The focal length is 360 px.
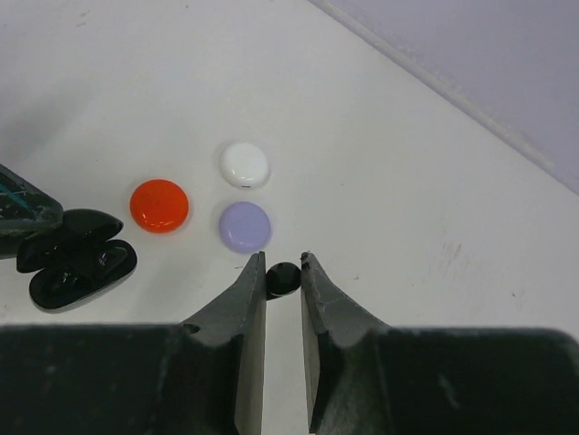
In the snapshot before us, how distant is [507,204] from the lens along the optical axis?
19.95 inches

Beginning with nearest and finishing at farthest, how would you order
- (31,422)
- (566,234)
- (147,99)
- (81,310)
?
(31,422) → (81,310) → (147,99) → (566,234)

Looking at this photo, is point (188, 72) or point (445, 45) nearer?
point (188, 72)

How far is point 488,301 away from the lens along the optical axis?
42.8 centimetres

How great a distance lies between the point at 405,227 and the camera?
1.380 ft

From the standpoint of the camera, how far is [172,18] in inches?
16.02

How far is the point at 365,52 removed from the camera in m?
0.513

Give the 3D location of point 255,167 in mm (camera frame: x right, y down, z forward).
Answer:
(-34, -49, 352)

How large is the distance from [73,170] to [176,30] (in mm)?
204

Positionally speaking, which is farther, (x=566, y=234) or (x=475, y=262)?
(x=566, y=234)

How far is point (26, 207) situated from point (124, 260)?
0.151 ft

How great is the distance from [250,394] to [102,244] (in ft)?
0.438

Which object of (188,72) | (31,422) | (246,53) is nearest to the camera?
(31,422)

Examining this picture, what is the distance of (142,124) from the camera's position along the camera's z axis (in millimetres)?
347

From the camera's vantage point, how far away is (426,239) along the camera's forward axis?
1.400 ft

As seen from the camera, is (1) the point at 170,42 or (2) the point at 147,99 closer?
(2) the point at 147,99

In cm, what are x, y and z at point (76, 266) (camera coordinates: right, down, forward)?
(-9.7, 2.2, 16.2)

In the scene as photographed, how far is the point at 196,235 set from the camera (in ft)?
1.073

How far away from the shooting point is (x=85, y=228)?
6.35 inches

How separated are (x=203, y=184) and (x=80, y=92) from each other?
144 millimetres

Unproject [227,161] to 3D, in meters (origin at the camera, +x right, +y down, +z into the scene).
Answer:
(-0.060, -0.055, 0.349)

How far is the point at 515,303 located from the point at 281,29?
18.05 inches

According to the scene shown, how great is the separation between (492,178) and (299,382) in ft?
1.325
